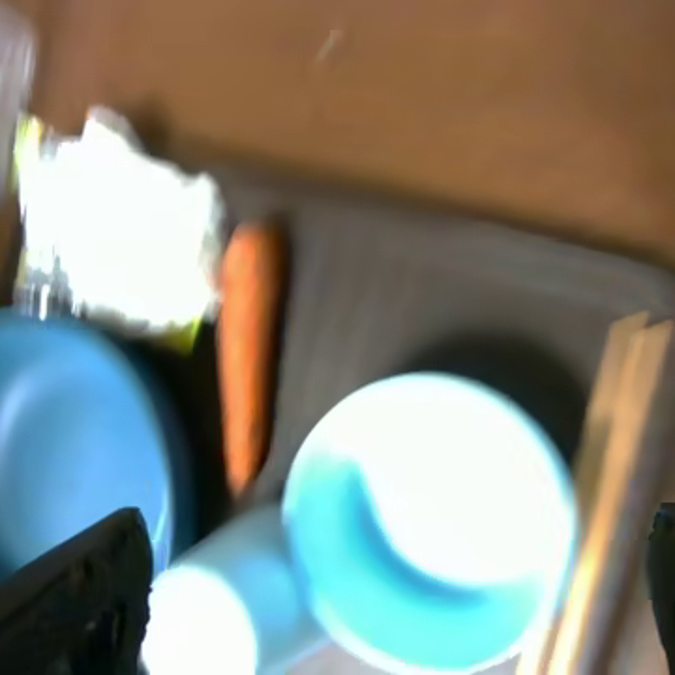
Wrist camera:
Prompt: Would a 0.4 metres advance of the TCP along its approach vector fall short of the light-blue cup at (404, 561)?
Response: no

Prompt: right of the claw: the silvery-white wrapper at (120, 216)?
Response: no

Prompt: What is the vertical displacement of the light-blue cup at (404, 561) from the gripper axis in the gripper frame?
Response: 0.153 metres down

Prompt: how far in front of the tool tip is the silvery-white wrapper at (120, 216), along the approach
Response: approximately 0.262 metres

